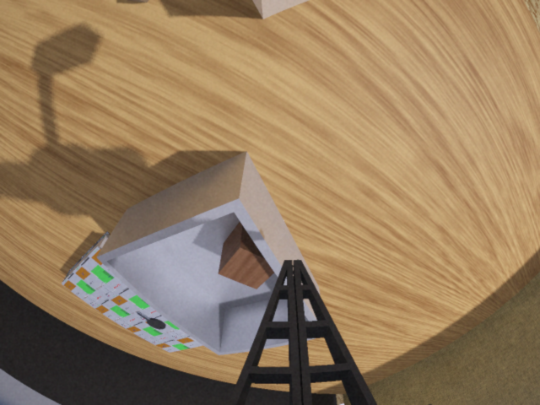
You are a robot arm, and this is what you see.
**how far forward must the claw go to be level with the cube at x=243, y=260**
That'd be 44 millimeters.

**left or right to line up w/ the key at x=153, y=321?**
For the key at x=153, y=321, it's left.

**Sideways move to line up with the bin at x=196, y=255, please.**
Estimate: 89 millimeters left.

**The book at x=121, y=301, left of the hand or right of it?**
Confirmed: left.

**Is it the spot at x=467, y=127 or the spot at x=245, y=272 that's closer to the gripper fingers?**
It's the spot at x=245, y=272.

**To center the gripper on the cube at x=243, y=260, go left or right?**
Left for the cube at x=243, y=260.

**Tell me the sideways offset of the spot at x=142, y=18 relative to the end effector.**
I'd say 102 millimeters left.

